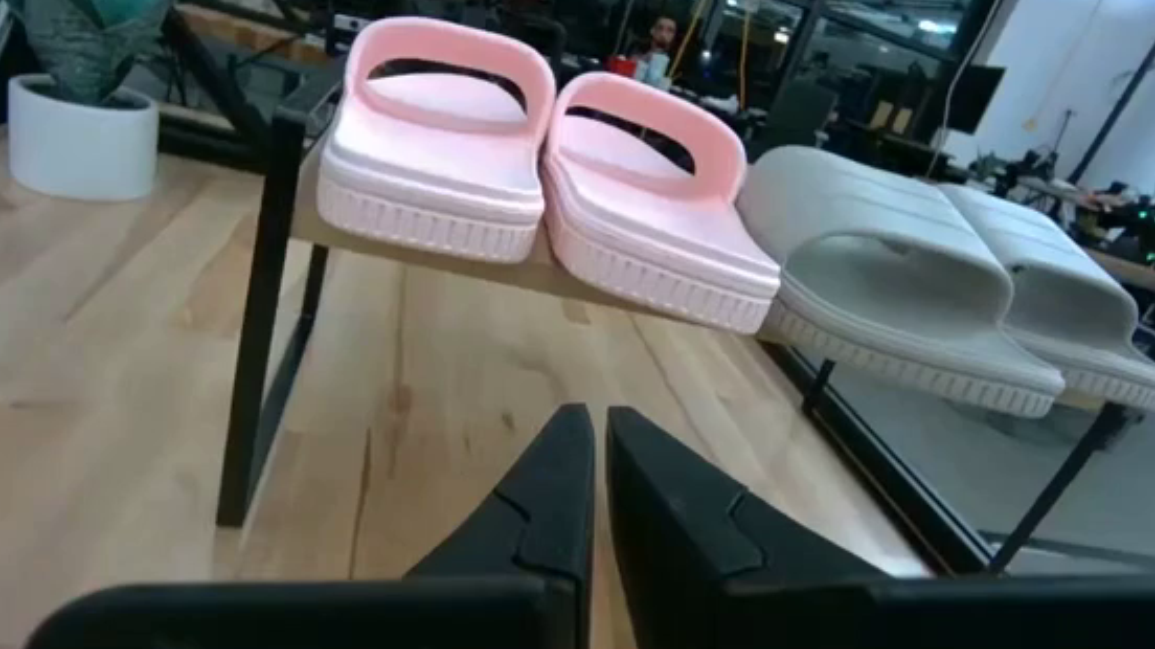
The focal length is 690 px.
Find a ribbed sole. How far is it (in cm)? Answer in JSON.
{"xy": [365, 214], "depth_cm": 20.3}
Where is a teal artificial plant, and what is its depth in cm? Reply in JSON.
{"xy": [88, 19], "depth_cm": 47.9}
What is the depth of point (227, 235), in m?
0.556
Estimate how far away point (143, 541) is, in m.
0.274
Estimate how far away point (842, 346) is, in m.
0.250
